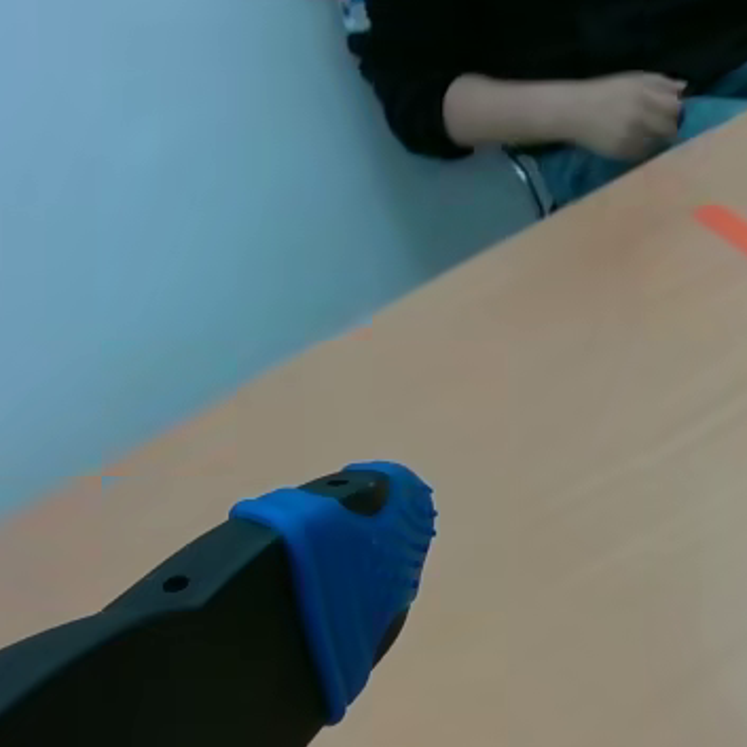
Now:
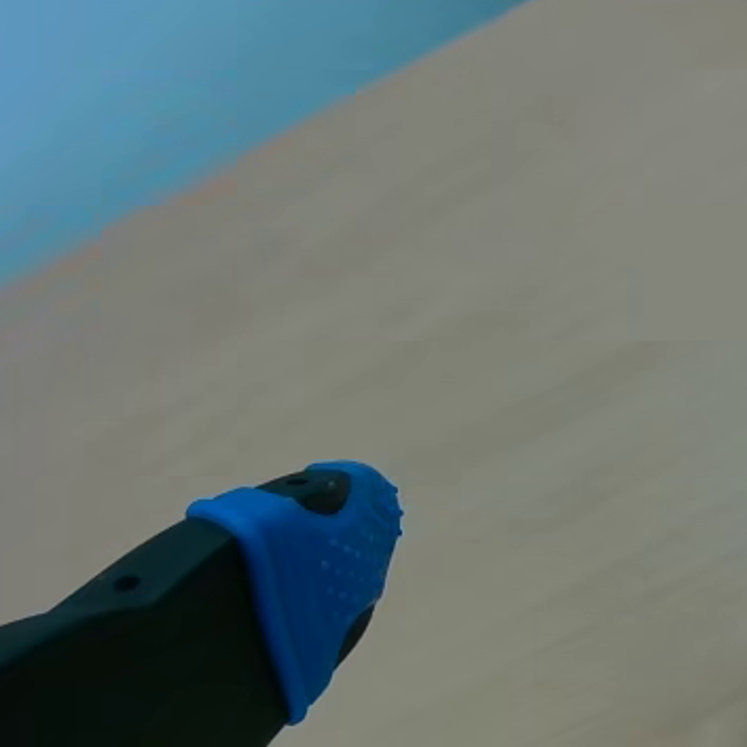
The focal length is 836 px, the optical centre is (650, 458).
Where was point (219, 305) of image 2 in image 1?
[64, 567]
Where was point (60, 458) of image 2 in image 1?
out of view
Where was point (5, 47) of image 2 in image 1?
out of view
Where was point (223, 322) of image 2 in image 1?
[64, 581]
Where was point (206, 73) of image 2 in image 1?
[121, 366]
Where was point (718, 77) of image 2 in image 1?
[473, 363]
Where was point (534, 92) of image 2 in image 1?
[340, 380]
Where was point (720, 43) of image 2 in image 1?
[480, 336]
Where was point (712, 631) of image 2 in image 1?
out of view
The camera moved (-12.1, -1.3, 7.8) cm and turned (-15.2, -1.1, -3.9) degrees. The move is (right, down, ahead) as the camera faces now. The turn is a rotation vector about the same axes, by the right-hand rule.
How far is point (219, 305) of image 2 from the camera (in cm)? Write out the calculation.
Same point in image 1: (64, 567)
Lens distortion: too large to triangulate
Depth by eye ≈ 41.2 cm
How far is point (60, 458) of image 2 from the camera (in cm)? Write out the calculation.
Same point in image 1: out of view, so can't triangulate
Depth by eye ≈ 39.0 cm
